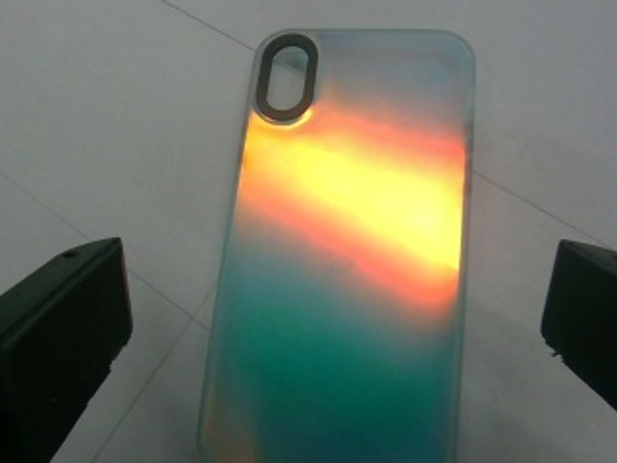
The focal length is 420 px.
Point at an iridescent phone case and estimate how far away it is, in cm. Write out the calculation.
Pixel: (332, 381)
Edges: (227, 241), (463, 254)
Size in the image = √((463 - 227)² + (254 - 241)²) = 236 px
Physical size ≈ 7.8 cm
Distance from the camera = focal length · physical size / size in the image = 420 · 7.8 / 236 = 13.9 cm
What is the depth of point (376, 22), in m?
0.154
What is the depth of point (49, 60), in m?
0.168
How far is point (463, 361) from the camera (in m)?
0.129
